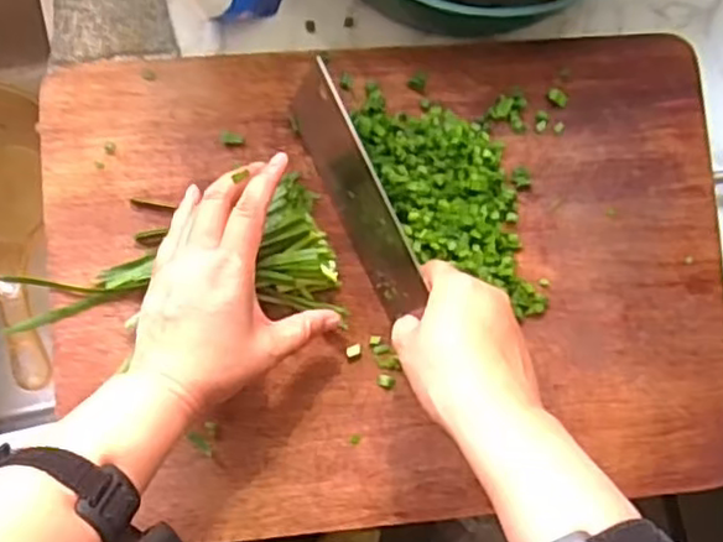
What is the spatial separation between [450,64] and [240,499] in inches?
14.07

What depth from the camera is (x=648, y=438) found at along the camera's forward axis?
582mm

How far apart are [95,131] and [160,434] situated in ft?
0.79

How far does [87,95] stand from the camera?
561 mm

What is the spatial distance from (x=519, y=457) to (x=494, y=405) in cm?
3.2

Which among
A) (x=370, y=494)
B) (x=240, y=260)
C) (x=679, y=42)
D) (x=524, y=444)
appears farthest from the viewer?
(x=679, y=42)

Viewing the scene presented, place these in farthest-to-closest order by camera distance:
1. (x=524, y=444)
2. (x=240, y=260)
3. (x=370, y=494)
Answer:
(x=370, y=494)
(x=240, y=260)
(x=524, y=444)

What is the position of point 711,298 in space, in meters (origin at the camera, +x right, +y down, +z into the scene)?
(0.265, 0.022, 0.598)

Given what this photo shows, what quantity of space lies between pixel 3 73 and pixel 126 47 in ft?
0.84

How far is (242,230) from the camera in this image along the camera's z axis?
48.8 centimetres

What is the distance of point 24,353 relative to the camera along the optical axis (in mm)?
665

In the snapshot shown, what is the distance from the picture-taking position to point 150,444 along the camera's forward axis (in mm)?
433

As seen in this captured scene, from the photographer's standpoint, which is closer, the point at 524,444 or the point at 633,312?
the point at 524,444

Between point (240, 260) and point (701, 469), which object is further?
point (701, 469)

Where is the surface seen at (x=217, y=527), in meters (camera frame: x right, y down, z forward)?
(-0.103, 0.183, 0.542)

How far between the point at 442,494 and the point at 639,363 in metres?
0.18

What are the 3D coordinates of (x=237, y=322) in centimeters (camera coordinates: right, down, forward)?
(-7.7, 3.2, 47.8)

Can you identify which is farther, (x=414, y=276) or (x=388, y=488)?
(x=388, y=488)

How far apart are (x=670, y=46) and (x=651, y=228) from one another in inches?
5.92

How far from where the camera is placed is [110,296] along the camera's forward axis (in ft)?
1.79

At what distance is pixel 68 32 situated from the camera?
0.59 meters

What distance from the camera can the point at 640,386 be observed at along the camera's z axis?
585mm

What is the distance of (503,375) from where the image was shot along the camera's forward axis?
1.422 ft
